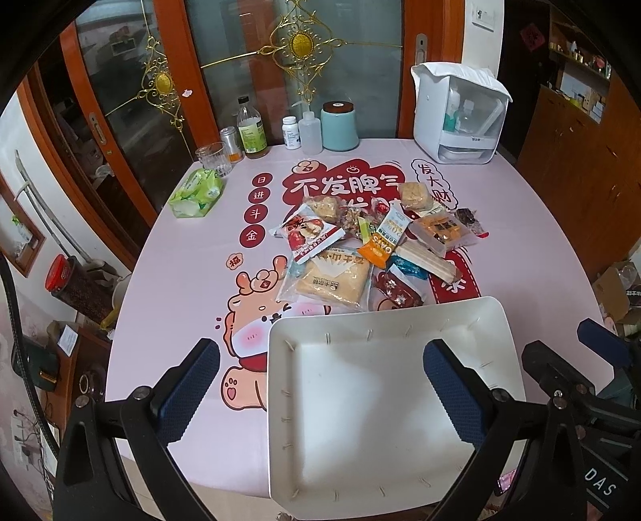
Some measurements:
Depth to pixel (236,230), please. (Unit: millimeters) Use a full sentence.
Relative to the camera, pixel (236,230) sits at a depth of 495 millimeters.
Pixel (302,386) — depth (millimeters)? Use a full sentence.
Pixel (302,386) sits 315 millimeters from the camera.
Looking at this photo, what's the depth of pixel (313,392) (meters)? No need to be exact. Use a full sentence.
From where the picture was taken, pixel (313,392) is about 0.31 meters away.
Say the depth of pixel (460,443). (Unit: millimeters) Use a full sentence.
From the viewpoint of this photo, pixel (460,443) is 239 millimeters away.
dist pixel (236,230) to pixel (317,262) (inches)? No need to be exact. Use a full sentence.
A string stretched from pixel (236,230) to pixel (317,262) would measure 8 inches.
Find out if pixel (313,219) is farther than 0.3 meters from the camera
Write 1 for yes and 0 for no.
1
